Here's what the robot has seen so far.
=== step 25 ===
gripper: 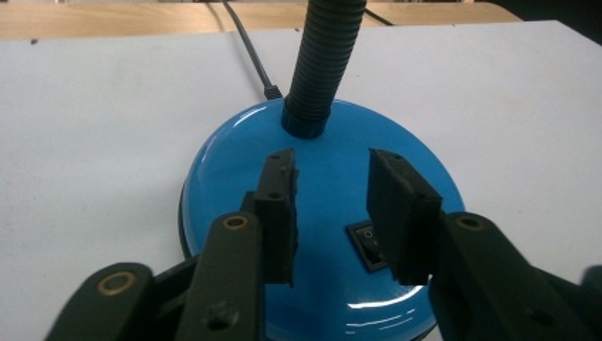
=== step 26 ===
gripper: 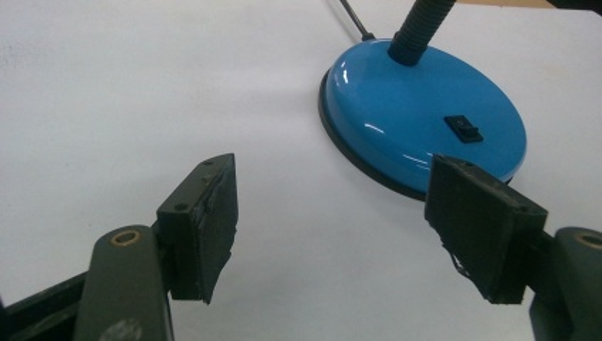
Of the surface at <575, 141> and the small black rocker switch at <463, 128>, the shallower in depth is the small black rocker switch at <463, 128>.
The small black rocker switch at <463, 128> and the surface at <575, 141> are 145 mm apart.
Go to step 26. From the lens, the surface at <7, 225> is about 124 mm away.
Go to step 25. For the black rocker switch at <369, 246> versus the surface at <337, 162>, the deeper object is the surface at <337, 162>.
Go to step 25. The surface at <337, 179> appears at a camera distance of 146 mm.
